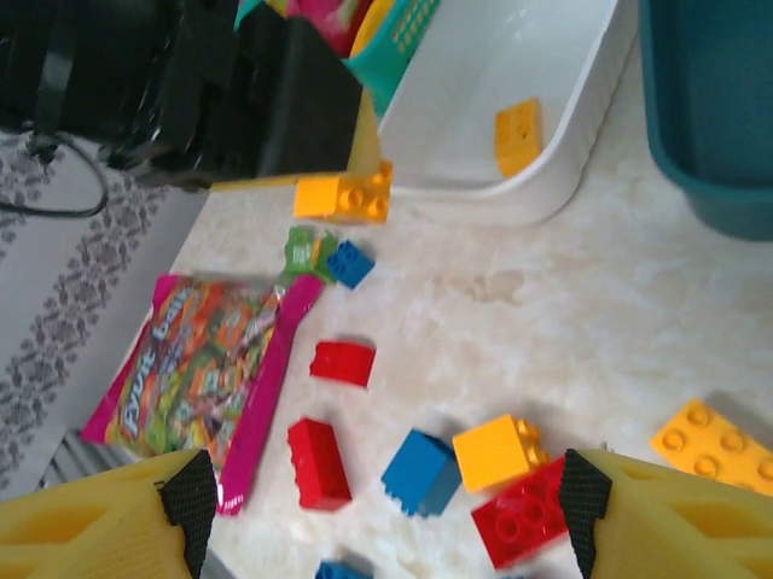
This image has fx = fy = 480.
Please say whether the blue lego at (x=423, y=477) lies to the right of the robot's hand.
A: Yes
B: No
A

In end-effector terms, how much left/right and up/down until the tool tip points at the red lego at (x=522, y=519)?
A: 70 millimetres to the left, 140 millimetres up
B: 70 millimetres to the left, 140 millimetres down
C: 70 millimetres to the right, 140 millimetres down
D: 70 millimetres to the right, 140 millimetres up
C

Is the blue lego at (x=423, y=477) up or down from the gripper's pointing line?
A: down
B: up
A

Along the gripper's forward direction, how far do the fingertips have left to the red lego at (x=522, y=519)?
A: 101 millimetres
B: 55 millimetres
A

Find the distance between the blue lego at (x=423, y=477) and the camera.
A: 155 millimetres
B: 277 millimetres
B

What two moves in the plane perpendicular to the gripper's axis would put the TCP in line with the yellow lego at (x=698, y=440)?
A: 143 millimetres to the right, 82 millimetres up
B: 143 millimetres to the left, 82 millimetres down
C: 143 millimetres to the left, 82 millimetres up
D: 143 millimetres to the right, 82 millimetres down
D

